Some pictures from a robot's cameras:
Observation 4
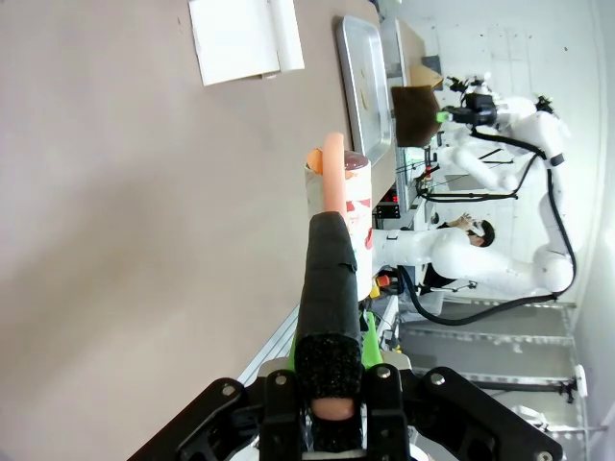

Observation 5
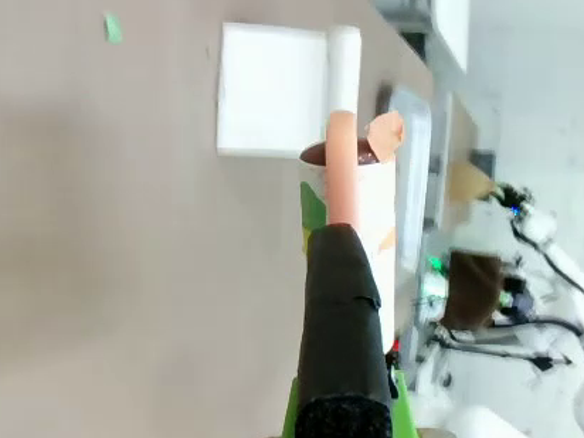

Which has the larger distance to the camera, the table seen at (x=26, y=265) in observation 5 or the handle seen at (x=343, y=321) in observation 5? the table
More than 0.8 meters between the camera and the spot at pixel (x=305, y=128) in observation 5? no
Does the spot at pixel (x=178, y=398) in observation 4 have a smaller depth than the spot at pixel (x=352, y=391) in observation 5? no
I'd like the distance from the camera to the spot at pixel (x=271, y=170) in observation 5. approx. 0.50 meters
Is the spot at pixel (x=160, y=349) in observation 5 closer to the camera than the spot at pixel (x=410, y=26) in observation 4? yes
